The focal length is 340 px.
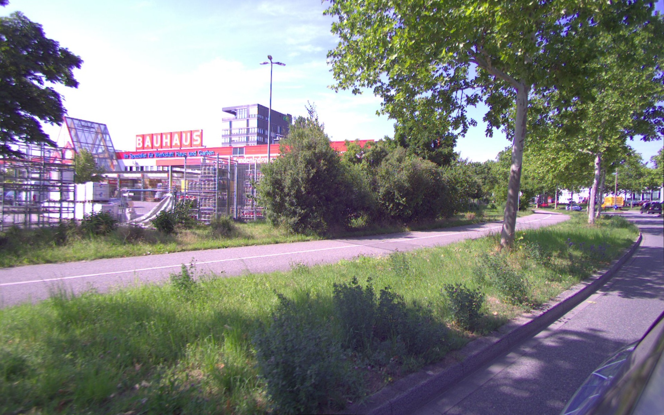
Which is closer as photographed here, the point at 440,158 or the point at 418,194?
the point at 418,194

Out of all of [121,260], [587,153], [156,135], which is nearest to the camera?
[121,260]

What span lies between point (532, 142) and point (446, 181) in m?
5.45

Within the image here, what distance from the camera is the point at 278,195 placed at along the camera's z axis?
1272 cm

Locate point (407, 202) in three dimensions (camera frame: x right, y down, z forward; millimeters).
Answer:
(3834, -29, 16387)

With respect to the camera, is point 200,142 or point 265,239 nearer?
point 265,239

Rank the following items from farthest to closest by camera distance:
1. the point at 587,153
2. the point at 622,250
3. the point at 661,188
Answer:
the point at 661,188, the point at 587,153, the point at 622,250

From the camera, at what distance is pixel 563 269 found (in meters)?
6.83

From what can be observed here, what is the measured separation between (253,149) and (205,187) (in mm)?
34162

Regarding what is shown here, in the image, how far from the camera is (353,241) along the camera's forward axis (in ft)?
38.5

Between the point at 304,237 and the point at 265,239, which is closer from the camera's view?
the point at 265,239

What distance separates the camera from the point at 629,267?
8.30m

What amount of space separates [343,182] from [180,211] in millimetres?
8149

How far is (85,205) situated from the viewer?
21287 millimetres

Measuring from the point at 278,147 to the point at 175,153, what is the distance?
53890mm

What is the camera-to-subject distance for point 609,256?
8.79 m

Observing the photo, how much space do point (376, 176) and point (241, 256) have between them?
9.81m

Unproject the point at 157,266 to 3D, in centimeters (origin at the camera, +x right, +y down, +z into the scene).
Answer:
(-354, 126, 715)

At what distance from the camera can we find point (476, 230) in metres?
17.3

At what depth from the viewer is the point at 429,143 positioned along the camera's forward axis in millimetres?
29098

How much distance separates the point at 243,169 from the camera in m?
21.6

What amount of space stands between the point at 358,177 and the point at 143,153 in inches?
2419

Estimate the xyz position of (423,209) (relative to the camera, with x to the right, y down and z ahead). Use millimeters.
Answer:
(5138, 292, 18459)
